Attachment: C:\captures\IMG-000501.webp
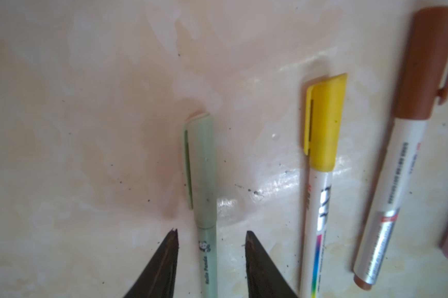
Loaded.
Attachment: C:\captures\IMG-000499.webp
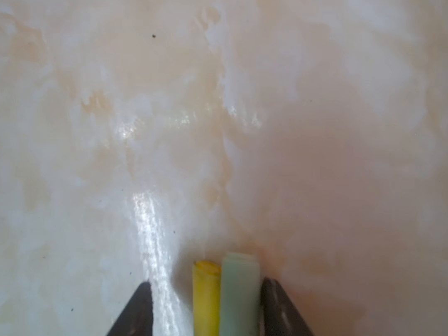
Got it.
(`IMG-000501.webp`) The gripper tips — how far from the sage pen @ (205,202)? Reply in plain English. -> Approximately 2.0 centimeters.
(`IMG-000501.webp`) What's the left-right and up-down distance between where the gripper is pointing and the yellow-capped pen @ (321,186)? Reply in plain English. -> Shift it 5.8 centimeters to the right and 2.7 centimeters up.
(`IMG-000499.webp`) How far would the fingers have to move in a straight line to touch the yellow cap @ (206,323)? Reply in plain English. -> Distance is 0.8 centimeters.
